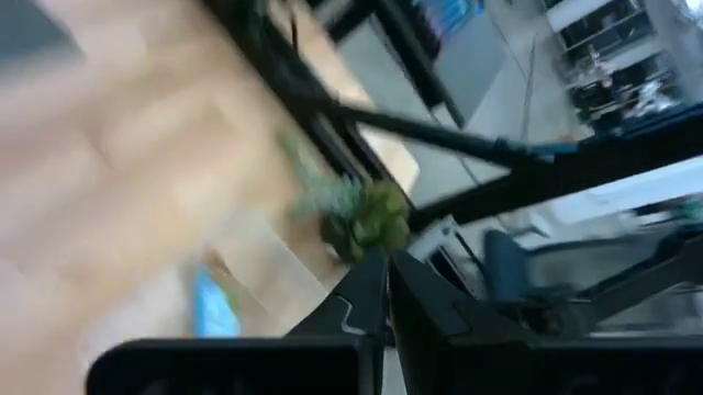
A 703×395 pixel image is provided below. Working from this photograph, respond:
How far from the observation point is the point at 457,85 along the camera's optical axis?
711mm

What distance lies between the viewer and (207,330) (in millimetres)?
278

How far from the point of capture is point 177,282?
298 millimetres

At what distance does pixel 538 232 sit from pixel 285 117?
5.859 ft

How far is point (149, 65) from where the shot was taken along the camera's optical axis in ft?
1.111

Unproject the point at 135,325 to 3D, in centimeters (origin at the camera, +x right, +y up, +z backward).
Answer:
(-16.6, -9.4, -26.7)

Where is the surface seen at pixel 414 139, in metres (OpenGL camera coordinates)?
(0.068, 0.069, -0.401)

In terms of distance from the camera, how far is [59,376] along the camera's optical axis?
0.229 metres

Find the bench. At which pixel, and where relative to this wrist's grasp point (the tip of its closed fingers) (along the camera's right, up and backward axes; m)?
(131, 143), offset (-0.203, 0.069, -0.195)

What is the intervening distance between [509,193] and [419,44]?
1.248ft

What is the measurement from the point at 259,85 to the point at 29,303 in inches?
12.00

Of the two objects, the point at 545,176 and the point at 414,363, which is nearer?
the point at 414,363

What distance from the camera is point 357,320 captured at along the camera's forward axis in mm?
62

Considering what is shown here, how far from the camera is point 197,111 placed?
0.360 meters

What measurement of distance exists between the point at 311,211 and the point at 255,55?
20.0 cm

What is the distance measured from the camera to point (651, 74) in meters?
4.613

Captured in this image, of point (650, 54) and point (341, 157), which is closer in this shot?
point (341, 157)

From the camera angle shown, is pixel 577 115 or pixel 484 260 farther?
pixel 577 115
